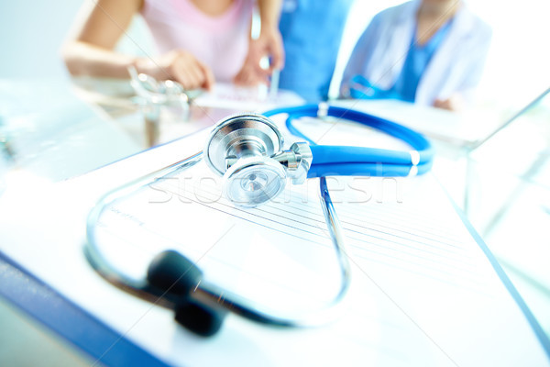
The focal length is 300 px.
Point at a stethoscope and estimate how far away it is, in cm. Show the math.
Location: (258, 186)
Opposite edges: (129, 291), (396, 123)
Size in pixels = √((396 - 129)² + (291 - 123)²) = 315 px
Actual size ≈ 19.6 cm
Distance from the camera = focal length × actual size / size in pixels = 300 × 19.6 / 315 = 18.7 cm
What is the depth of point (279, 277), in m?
0.161
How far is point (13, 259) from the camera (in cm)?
14.6
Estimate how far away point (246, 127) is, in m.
0.204
